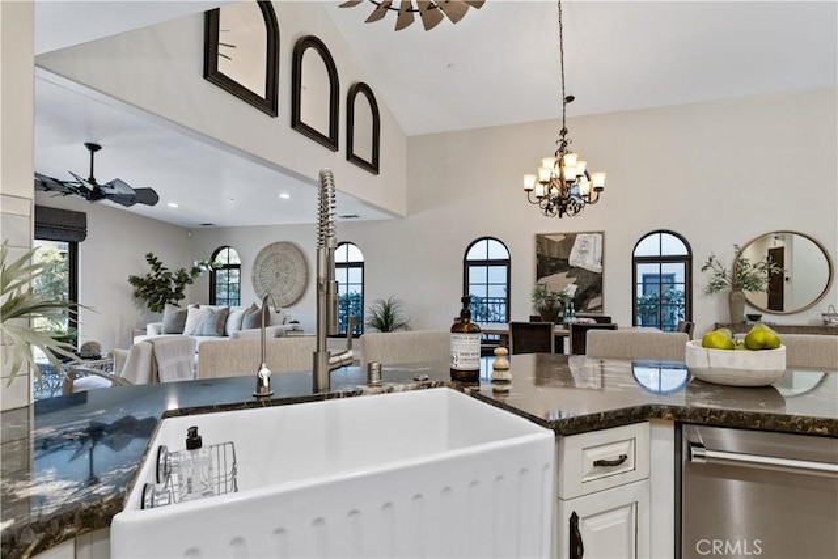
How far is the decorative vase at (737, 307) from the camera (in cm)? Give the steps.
Opposite edges: (736, 290), (736, 324)
Real span ≈ 38.3 cm
Apparent span = 324 − 290 = 34 px
Focal length ≈ 440 px
Distance from the camera = focal length × real span / apparent span = 440 × 38.3 / 34 = 495.6 cm
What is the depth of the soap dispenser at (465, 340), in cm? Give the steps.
Opposite edges: (466, 295), (466, 384)
Real span ≈ 29.3 cm
Apparent span = 384 − 295 = 89 px
Distance from the camera = focal length × real span / apparent span = 440 × 29.3 / 89 = 144.9 cm
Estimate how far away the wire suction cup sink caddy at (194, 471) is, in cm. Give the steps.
Opposite edges: (144, 485), (237, 479)
Real span ≈ 19.0 cm
Apparent span = √((237 − 144)² + (485 − 479)²) = 93 px
Distance from the camera = focal length × real span / apparent span = 440 × 19.0 / 93 = 89.9 cm
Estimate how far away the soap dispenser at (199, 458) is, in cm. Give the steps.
Opposite edges: (196, 426), (198, 498)
Real span ≈ 15.0 cm
Apparent span = √((198 − 196)² + (498 − 426)²) = 72 px
Distance from the camera = focal length × real span / apparent span = 440 × 15.0 / 72 = 91.7 cm
